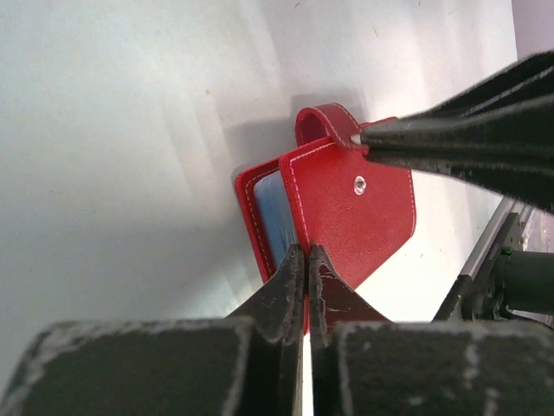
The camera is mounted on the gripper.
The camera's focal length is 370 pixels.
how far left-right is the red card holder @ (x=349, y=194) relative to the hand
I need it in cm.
right 1.8 cm
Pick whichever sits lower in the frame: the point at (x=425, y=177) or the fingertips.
the fingertips
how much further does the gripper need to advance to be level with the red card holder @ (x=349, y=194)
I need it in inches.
0.9 in
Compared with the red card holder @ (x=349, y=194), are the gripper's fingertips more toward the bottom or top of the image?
bottom
